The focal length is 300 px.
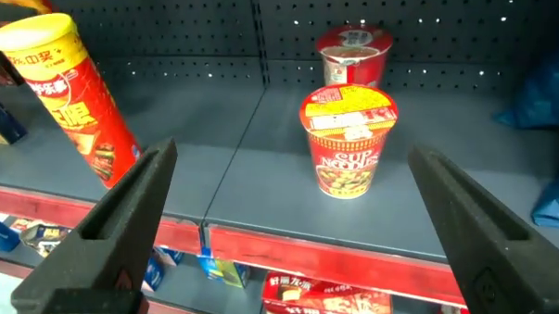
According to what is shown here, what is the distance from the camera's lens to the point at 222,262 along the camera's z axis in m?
0.648

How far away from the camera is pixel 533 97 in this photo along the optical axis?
0.386 metres

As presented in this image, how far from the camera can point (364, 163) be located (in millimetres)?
312

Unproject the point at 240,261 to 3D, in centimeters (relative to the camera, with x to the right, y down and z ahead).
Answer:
(-4.7, 12.5, 36.0)

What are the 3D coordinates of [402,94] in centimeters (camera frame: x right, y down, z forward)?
(20.3, -10.4, 50.4)

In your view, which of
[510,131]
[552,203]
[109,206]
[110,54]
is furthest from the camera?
[110,54]

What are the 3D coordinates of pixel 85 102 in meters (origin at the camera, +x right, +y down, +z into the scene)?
(-0.216, -0.061, 0.332)

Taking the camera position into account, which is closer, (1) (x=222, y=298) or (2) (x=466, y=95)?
(2) (x=466, y=95)

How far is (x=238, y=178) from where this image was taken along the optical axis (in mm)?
408

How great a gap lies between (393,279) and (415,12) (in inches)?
14.84

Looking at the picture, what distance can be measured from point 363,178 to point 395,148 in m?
0.108

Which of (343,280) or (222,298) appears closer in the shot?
(343,280)

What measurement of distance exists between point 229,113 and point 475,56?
1.311ft

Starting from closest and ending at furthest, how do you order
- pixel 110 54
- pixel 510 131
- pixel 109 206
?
pixel 109 206
pixel 510 131
pixel 110 54

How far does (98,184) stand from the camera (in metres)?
0.429

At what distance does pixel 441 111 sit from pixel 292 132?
0.226 metres

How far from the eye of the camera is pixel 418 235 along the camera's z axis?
0.320 meters

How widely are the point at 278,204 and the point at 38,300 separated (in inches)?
12.39

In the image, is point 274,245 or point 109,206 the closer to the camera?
point 109,206

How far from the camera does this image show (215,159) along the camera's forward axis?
0.439 metres

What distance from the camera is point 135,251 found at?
0.280 feet

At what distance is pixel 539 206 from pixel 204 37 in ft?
1.740

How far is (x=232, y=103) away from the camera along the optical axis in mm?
535
